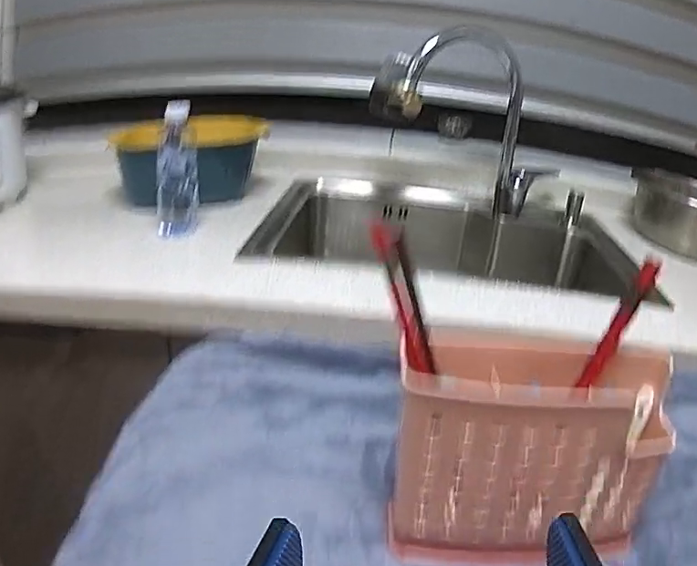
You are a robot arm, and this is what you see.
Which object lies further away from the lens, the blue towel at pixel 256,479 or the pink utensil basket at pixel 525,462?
The blue towel.
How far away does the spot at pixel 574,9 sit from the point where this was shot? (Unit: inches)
Around 38.4 in.
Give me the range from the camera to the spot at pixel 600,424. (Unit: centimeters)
Around 29.6 cm.
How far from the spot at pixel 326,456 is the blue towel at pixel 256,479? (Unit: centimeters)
Around 6.3 cm.
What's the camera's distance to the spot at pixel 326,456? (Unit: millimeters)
Around 450 mm.
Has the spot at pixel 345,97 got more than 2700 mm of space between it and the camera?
No.
